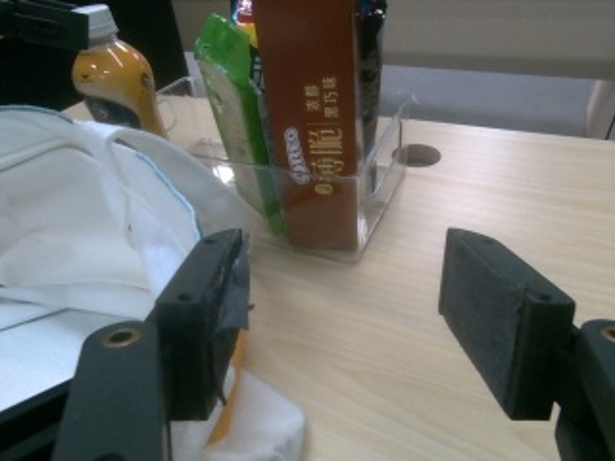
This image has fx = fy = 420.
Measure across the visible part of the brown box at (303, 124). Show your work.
Actual size ≈ 5.5 cm
Edges: (272, 126), (360, 122)
Apparent size = √((360 − 272)² + (126 − 122)²) = 88 px
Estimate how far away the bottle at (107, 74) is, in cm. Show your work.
Actual size ≈ 5.8 cm
Edges: (73, 81), (148, 66)
Apparent size = √((148 − 73)² + (81 − 66)²) = 76 px
Distance from the camera = focal length × actual size ÷ apparent size = 420 × 5.8 ÷ 76 = 32.1 cm
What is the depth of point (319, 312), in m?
0.284
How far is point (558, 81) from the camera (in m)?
2.032
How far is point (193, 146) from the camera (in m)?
0.492
